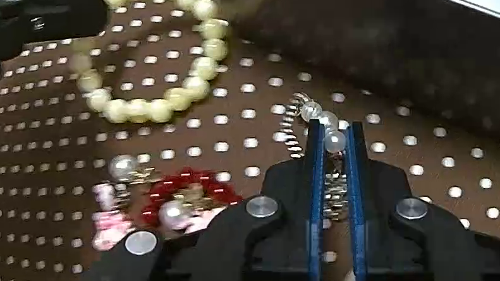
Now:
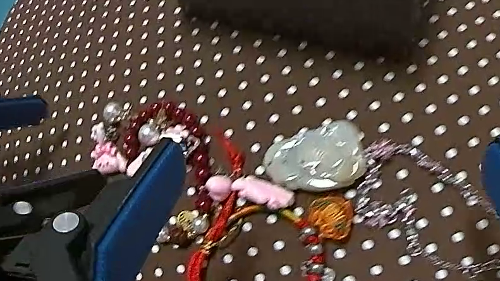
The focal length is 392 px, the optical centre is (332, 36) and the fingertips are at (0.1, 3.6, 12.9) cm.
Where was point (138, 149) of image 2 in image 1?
[158, 229]
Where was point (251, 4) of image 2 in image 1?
[332, 41]
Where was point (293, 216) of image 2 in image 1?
out of view
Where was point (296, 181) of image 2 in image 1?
out of view
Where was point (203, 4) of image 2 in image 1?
[257, 22]
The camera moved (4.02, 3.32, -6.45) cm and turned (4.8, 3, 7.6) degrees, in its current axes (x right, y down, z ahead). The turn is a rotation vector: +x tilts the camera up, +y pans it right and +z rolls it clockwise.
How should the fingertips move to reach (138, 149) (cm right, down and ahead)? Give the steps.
Match in image 1: (158, 229)
Lens distortion: too large to triangulate
Depth ≈ 17.9 cm
Right of the camera ≈ -10.1 cm
Down from the camera ≈ 5.9 cm
Offset = (right, down, depth) − fingertips = (-10.1, 5.9, 17.9) − (0.1, 3.6, 12.9) = (-10.2, 2.3, 5.0) cm
Would closing now pinch that exact spot? no
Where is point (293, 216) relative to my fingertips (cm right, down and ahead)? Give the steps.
Match in image 1: out of view, so can't triangulate
Depth ≈ 15.0 cm
Right of the camera ≈ -1.6 cm
Down from the camera ≈ 7.5 cm
Offset = (right, down, depth) − fingertips = (-1.6, 7.5, 15.0) − (0.1, 3.6, 12.9) = (-1.7, 3.9, 2.1) cm
Would closing now pinch that exact spot? no
